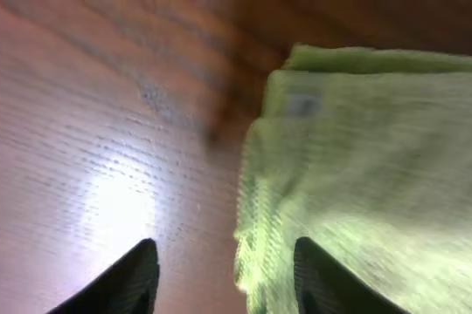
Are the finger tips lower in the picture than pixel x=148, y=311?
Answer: No.
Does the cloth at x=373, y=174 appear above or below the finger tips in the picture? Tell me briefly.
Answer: The cloth at x=373, y=174 appears above the finger tips in the picture.
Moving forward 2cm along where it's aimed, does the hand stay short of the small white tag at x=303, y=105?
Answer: yes
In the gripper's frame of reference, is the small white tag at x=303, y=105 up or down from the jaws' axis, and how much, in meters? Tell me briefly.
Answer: It's 0.04m up.
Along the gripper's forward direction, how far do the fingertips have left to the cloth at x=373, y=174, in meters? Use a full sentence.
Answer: Along the gripper's pointing direction, the cloth at x=373, y=174 lies ahead of the fingertips by 0.03m.
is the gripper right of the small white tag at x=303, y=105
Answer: no
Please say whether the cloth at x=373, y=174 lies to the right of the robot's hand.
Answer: yes
